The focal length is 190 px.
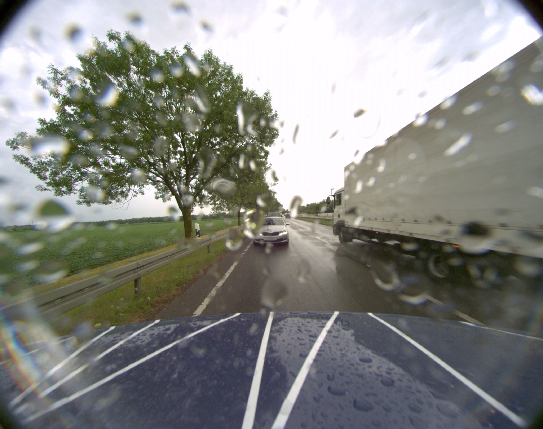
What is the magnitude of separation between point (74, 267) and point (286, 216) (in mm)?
56777

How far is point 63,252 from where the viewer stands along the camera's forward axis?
17742mm

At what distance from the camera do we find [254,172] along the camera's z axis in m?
14.0

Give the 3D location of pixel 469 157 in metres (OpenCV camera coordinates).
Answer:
(3.03, -0.92, 2.94)

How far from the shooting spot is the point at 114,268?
1097cm

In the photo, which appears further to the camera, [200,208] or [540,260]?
[200,208]

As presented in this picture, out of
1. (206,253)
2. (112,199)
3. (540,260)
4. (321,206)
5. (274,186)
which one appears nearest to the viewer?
(540,260)

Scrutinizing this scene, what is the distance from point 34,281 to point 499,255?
1704cm

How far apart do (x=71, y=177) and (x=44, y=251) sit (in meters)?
18.6

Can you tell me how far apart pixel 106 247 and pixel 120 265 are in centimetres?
1167

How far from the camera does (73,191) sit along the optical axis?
9.07 meters

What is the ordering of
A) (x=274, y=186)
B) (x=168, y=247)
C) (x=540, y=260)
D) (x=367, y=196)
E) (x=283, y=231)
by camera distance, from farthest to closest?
(x=274, y=186)
(x=168, y=247)
(x=283, y=231)
(x=367, y=196)
(x=540, y=260)

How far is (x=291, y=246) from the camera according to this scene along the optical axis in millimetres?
9709

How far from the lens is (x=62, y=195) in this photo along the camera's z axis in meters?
7.86

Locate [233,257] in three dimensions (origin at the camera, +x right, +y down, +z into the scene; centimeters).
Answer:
(-155, 161, 753)

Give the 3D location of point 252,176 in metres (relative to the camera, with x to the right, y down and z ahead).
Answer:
(-1.47, -2.99, 14.33)

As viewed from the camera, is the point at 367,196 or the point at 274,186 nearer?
the point at 367,196

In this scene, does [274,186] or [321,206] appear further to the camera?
[321,206]

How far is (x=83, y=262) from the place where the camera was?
42.2 ft

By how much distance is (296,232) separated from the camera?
16265 mm

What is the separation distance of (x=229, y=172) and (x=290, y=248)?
9.68 m

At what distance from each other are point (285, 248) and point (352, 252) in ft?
9.84

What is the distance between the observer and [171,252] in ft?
45.7
